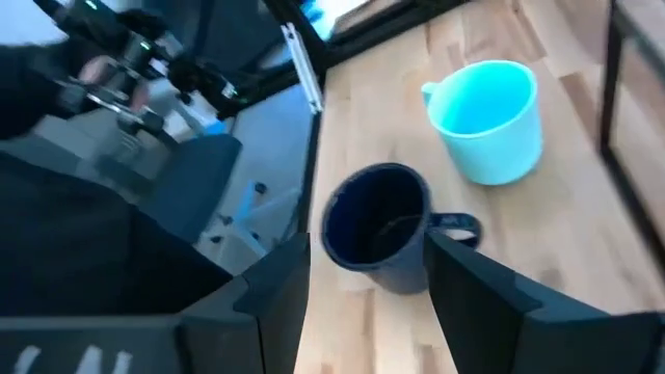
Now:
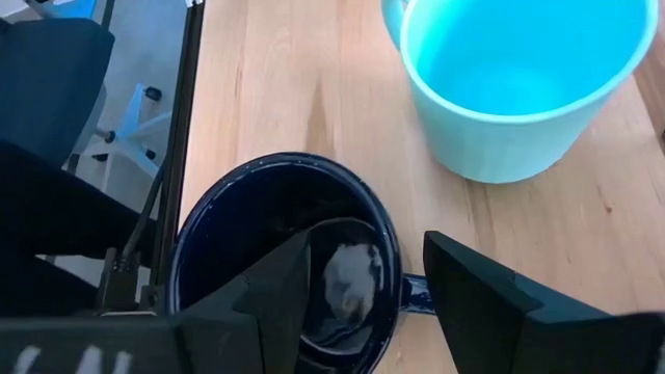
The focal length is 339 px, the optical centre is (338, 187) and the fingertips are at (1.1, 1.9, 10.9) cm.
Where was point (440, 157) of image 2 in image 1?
[466, 174]
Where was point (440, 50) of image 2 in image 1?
[456, 116]
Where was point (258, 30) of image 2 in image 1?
[357, 122]
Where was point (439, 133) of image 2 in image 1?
[460, 157]
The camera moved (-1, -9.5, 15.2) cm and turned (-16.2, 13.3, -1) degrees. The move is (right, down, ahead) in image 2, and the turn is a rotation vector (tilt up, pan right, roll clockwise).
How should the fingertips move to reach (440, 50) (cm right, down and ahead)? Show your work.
Same point in image 1: (456, 116)
Lens distortion: small
Corrected for the turn = (456, 116) rotated by (16.2, -13.3, 1) degrees = (382, 15)
Shift in x = 382 - 440 = -58 px
Pixels from centre = 382 - 338 = 44 px
Depth = (focal length × move right - pixels from centre × move ahead) / shift = (339 × (-1) - 44 × 15.2) / (-58) = (-339 - 668.8) / (-58) = -1007.8 / (-58) = 17.4 cm
Right of the camera = (x - centre x) × depth / focal length = (440 - 338) × 17.4 / 339 = 5.2 cm
Down from the camera = (y - centre y) × depth / focal length = (50 - 187) × 17.4 / 339 = -7.0 cm
From the fingertips = (right, down, depth) - fingertips = (5.2, -7.0, 17.4) - (1.1, 1.9, 10.9) = (4.1, -8.9, 6.5) cm
Would the fingertips close on that exact spot? no
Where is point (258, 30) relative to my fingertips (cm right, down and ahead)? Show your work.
Same point in image 1: (357, 122)
Lens distortion: small
Corrected for the turn = (357, 122) rotated by (16.2, -13.3, 1) degrees = (277, 11)
Shift in x = 277 - 258 = 19 px
Pixels from centre = 277 - 338 = -61 px
Depth = (focal length × move right - pixels from centre × move ahead) / shift = (339 × (-1) - (-61) × 15.2) / 19 = (-339 - (-927.2)) / 19 = 588.2 / 19 = 31.0 cm
Right of the camera = (x - centre x) × depth / focal length = (258 - 338) × 31.0 / 339 = -7.3 cm
Down from the camera = (y - centre y) × depth / focal length = (30 - 187) × 31.0 / 339 = -14.4 cm
From the fingertips = (right, down, depth) - fingertips = (-7.3, -14.4, 31.0) - (1.1, 1.9, 10.9) = (-8.4, -16.3, 20.1) cm
Would the fingertips close on that exact spot? no
